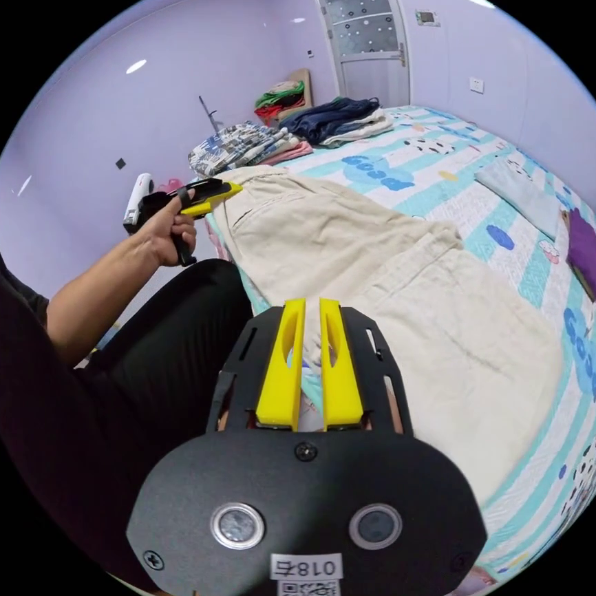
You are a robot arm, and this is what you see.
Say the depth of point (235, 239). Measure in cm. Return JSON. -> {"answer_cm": 29.5}
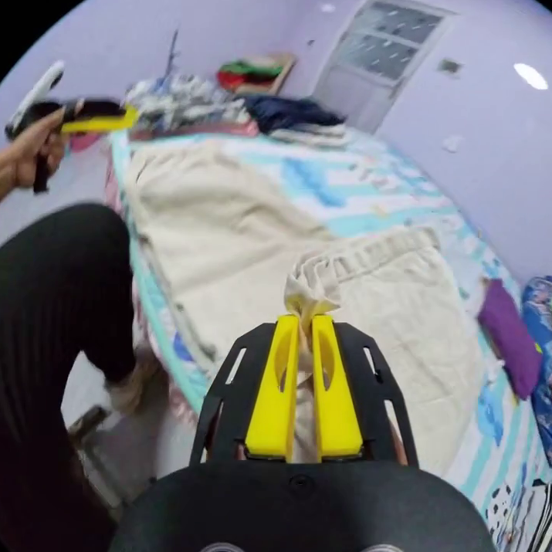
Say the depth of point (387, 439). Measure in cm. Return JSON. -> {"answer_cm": 4.7}
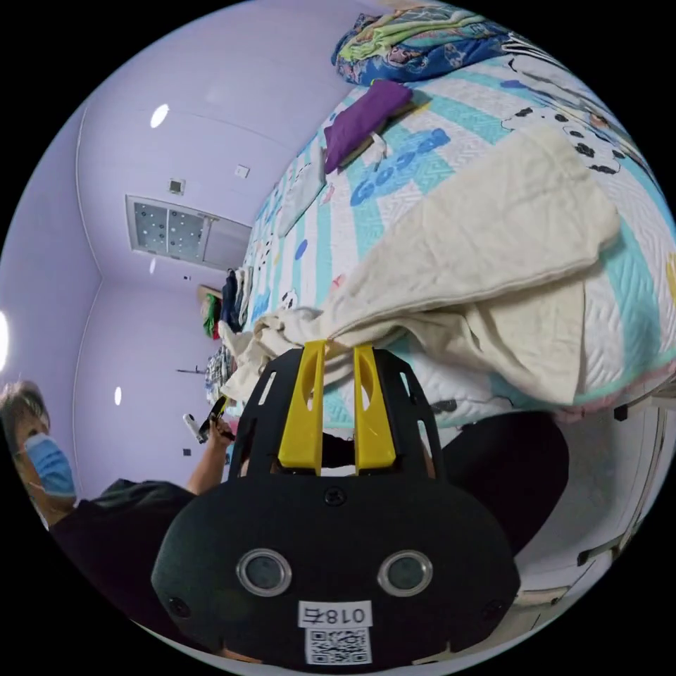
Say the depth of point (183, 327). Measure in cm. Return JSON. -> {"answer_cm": 224.2}
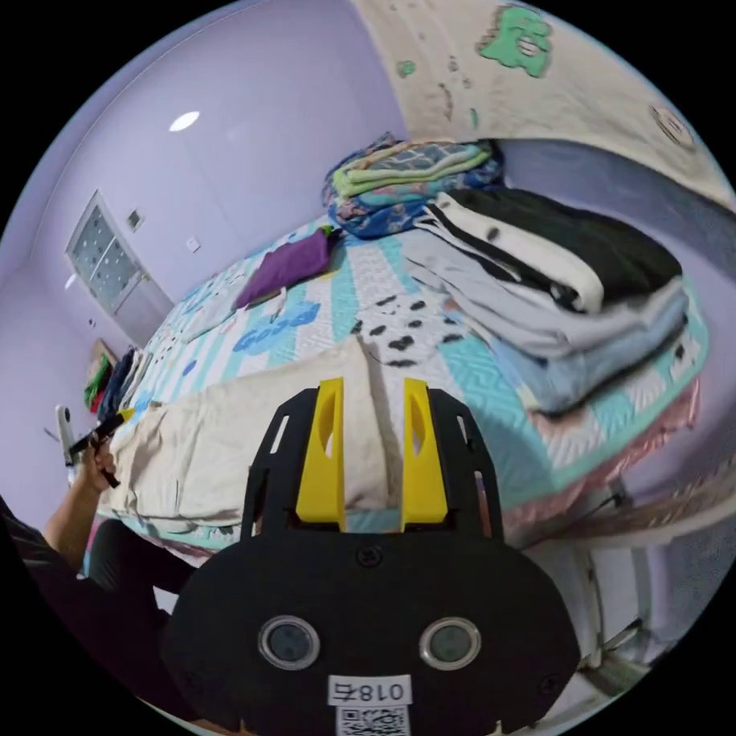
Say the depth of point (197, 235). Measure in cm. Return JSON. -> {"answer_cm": 108.4}
